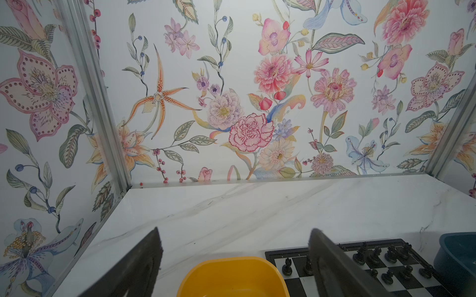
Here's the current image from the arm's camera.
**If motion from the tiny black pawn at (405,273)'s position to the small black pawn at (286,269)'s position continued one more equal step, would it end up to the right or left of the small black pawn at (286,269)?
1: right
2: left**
2

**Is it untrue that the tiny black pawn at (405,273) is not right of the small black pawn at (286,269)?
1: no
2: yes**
2

